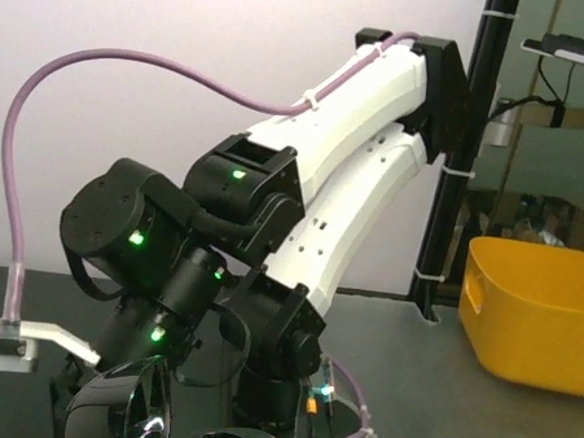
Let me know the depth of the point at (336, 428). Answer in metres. 0.573
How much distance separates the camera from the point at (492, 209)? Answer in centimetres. 298.1
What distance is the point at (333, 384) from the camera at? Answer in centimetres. 63.3
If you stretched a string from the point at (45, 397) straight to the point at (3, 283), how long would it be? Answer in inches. 9.9
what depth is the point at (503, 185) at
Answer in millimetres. 2938
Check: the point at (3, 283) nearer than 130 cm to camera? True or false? true
